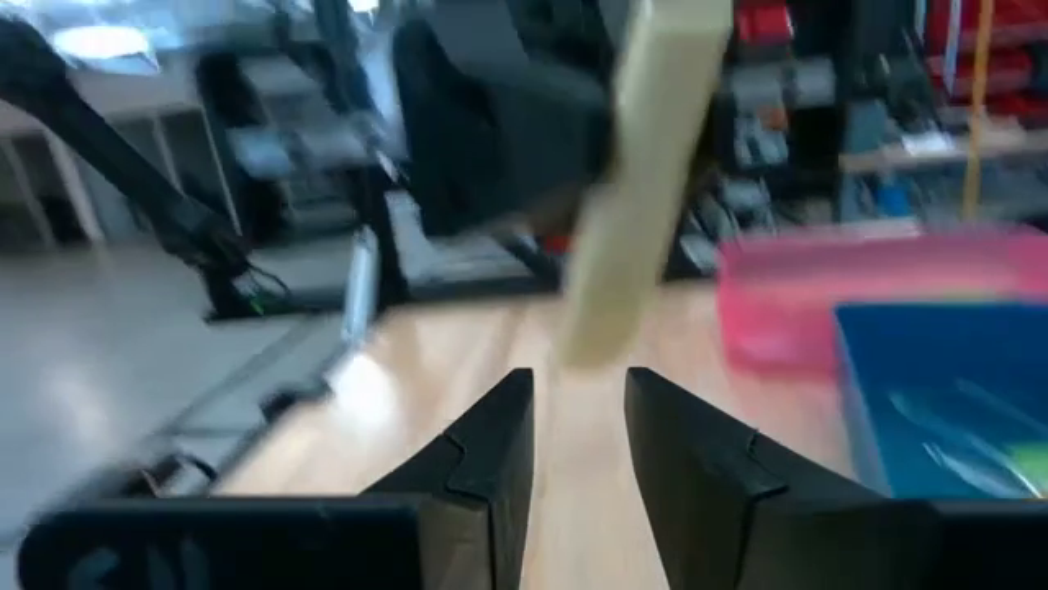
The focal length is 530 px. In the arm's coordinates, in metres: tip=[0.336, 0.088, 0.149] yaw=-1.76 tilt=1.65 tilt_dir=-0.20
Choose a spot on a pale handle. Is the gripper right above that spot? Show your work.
Pale handle: at (642, 182)
Going straight down, the gripper lands at: (577, 387)
Offset right in the image ≈ 0.017 m
Offset up in the image ≈ 0.000 m
Image right, in the arm's axes = (cos(yaw), sin(yaw)) = (cos(-1.76), sin(-1.76)) = (-0.188, -0.982)
Image up, in the arm's axes = (-sin(yaw), cos(yaw)) = (0.982, -0.188)
Move = offset right * image right + offset up * image up = 0.017 * (-0.188, -0.982) + 0.000 * (0.982, -0.188) = (-0.003, -0.017) m
New position = tip + move = (0.336, 0.088) + (-0.003, -0.017) = (0.333, 0.071) m
Distance to move = sqrt((-0.003)^2 + (-0.017)^2) = 0.017 m
Lined up (within 0.02 m)? 0.017 < 0.02, so yes
